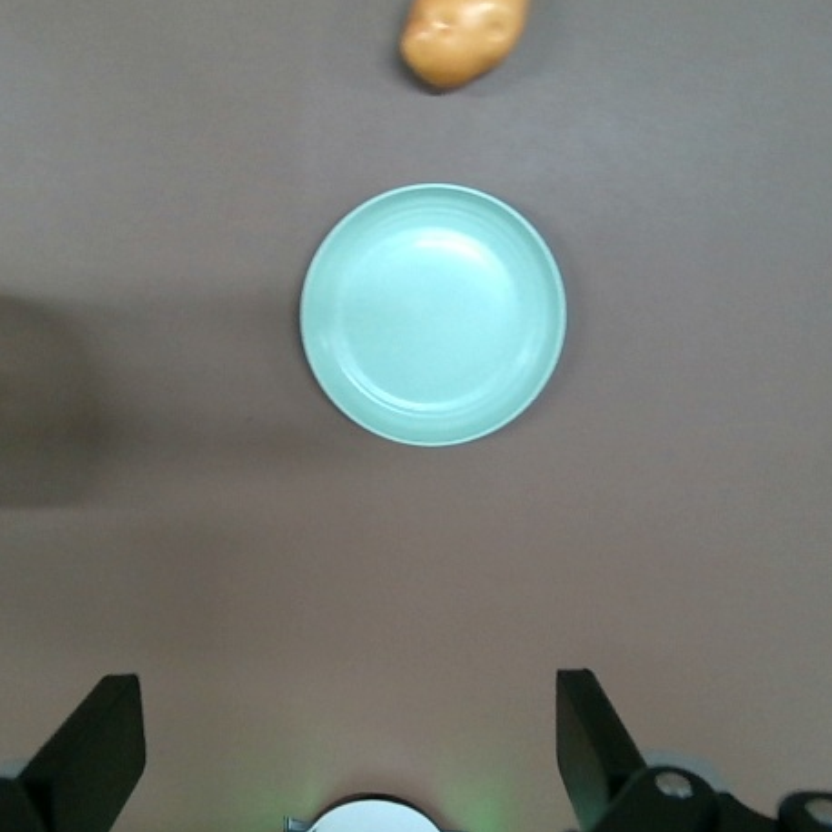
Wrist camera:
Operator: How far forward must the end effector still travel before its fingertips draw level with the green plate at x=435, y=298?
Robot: 40.1 centimetres
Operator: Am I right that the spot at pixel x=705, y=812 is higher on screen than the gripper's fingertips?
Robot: no
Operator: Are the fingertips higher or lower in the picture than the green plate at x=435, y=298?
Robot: lower
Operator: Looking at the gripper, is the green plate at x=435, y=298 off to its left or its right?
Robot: right
